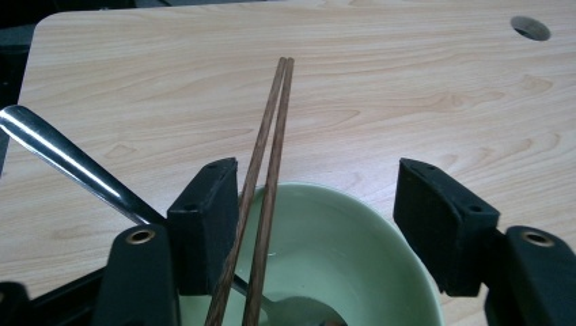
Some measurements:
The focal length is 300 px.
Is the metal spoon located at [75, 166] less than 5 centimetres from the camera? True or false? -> false
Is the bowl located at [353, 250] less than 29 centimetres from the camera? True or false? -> true
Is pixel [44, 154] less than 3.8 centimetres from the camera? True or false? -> false
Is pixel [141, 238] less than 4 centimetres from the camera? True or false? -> false
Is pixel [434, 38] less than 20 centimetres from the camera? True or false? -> false
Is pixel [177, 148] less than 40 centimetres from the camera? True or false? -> true
